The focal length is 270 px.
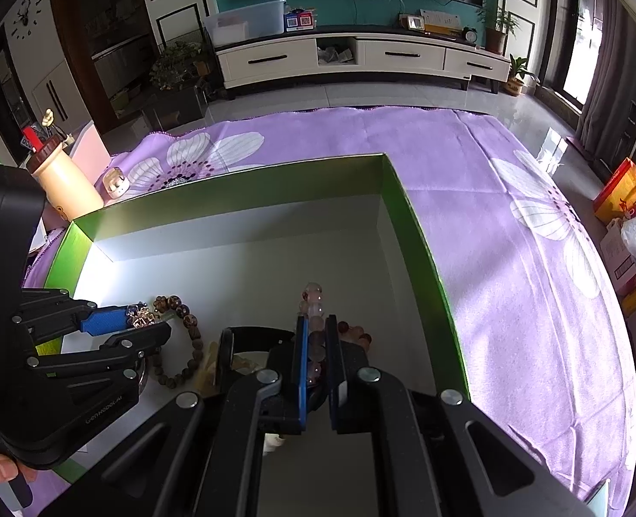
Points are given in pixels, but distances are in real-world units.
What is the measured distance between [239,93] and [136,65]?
7.493ft

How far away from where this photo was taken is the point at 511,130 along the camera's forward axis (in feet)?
3.772

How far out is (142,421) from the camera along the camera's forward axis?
0.138 meters

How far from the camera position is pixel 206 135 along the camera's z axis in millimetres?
344

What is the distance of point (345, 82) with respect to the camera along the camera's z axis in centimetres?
145.7

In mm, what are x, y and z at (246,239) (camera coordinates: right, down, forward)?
(-60, -16, 217)

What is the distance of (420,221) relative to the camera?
22.1 centimetres

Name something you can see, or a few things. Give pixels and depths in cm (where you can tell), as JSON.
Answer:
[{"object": "flower-print cloth", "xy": [516, 244], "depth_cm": 19.8}, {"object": "pink bead bracelet", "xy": [314, 297]}]

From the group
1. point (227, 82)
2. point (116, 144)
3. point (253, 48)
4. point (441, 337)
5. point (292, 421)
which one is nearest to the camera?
point (292, 421)

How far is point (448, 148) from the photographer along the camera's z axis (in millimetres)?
284

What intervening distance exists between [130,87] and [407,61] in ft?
10.051

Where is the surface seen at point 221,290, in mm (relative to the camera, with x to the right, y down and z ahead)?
(-75, 25, 196)

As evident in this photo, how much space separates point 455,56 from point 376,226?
6.108 feet

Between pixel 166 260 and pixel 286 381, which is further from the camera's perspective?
pixel 166 260

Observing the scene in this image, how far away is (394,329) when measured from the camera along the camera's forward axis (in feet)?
0.553

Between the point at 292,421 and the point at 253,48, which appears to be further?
the point at 253,48

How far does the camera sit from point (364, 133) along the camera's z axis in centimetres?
30.8

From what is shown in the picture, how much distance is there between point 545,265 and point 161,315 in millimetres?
345
